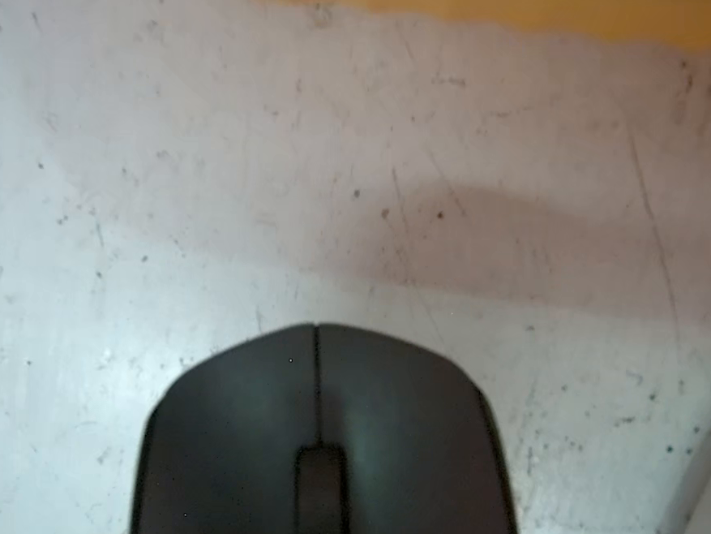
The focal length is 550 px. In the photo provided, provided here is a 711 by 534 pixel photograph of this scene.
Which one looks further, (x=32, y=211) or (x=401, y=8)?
(x=32, y=211)

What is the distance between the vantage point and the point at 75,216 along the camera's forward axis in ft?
0.461

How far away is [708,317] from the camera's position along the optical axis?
0.131 metres

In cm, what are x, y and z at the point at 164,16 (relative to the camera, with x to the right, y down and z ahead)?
(-4.6, -5.5, 13.4)

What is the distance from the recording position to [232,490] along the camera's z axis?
7.4cm

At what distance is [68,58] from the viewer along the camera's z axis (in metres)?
0.137

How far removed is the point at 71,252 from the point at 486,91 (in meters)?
0.110

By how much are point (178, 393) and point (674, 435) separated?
0.121 m

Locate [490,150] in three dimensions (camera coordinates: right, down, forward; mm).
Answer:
(31, -25, 130)

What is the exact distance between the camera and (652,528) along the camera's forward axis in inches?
5.41

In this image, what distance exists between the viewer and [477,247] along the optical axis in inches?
5.25

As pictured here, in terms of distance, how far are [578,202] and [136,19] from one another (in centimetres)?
11.2

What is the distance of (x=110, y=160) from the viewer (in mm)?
138

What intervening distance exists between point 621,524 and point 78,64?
0.573 feet

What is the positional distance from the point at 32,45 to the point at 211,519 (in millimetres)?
121

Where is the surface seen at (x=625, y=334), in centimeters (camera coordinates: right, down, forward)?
(6.5, 1.6, 13.3)

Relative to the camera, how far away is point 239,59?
134 mm

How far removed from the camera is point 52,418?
14.7 centimetres

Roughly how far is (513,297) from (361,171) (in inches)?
1.84
